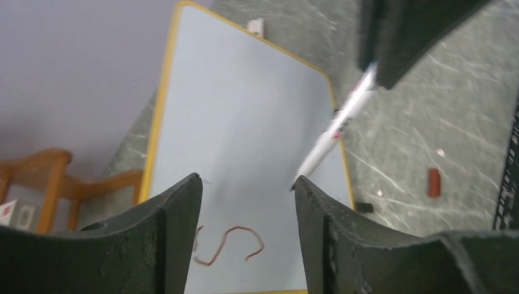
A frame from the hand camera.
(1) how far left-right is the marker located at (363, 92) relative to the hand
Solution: From here, 6.2 centimetres to the right.
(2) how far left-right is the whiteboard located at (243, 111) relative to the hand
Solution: From here, 1.4 centimetres to the left.
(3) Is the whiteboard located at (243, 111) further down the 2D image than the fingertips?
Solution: No.
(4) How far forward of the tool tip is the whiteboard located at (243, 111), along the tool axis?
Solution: About 16.3 centimetres, forward only.
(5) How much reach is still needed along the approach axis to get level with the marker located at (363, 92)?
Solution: Approximately 3.2 centimetres.
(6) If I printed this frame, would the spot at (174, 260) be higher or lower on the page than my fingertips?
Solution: The spot at (174, 260) is lower in the frame.
